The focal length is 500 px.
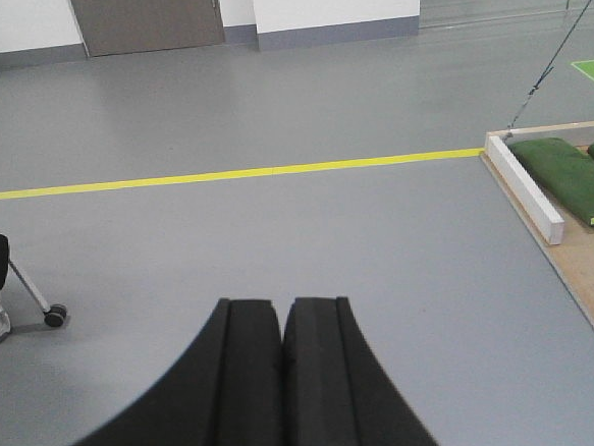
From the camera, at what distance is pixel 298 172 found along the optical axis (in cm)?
187.8

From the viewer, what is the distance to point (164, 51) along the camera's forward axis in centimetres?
325.2

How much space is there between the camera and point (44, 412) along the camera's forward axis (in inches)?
45.45

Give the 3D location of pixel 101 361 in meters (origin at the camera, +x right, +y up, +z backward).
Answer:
(-0.481, -0.342, -1.255)

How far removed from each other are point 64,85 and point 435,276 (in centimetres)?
252.1

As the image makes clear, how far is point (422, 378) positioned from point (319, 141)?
1161 millimetres

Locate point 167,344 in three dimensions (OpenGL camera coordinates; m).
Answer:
(-0.325, -0.305, -1.278)

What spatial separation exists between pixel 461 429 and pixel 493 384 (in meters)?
0.13

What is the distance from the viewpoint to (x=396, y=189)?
1.72 metres

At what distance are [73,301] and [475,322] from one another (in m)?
1.08

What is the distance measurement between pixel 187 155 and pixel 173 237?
1.839ft

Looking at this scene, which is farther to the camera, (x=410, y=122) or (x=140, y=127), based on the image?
(x=140, y=127)

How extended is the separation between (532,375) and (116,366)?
3.108 ft

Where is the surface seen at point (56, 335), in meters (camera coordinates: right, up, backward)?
(-0.635, -0.297, -1.342)

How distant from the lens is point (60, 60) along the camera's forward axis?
3307mm

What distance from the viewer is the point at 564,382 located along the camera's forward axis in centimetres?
109.1

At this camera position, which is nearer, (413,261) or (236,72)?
(413,261)

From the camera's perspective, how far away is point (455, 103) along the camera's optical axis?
86.69 inches

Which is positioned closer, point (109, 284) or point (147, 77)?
point (109, 284)

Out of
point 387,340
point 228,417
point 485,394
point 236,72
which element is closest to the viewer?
point 228,417

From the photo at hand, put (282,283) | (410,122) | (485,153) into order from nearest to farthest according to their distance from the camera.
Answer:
(282,283) → (485,153) → (410,122)

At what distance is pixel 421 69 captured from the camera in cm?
254.3

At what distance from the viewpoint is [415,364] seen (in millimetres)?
1162
